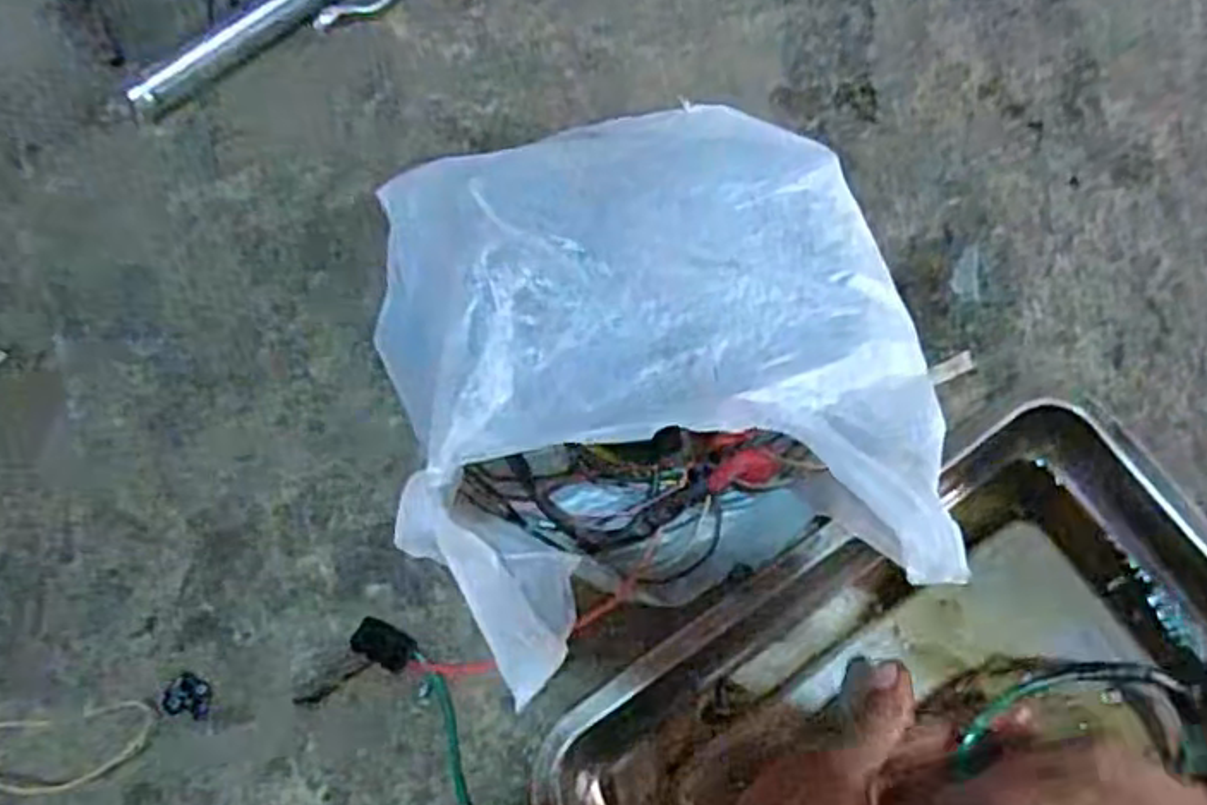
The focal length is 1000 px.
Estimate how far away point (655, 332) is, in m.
0.42
